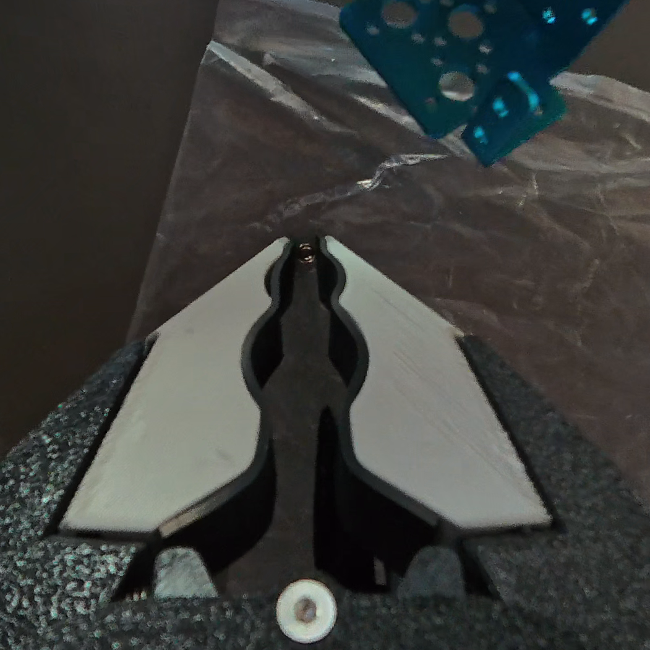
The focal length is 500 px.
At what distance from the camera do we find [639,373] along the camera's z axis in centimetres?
15.4

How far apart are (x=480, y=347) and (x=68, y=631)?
2.92 inches

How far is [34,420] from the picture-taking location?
16.1 centimetres

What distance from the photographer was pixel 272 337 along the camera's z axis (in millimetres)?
105

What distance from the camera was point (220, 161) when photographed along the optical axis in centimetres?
15.3

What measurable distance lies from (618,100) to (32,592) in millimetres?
180

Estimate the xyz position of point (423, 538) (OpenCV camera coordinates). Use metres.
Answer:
(0.013, 0.027, 0.068)

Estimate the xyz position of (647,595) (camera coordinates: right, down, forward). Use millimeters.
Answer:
(36, 30, 60)

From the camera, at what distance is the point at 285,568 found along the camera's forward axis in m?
0.162

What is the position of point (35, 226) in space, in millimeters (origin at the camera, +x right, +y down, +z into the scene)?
(-94, -33, 156)

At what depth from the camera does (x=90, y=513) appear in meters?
0.066

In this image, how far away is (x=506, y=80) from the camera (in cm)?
10.0

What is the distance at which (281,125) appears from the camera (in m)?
0.151

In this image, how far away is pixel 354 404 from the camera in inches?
3.24
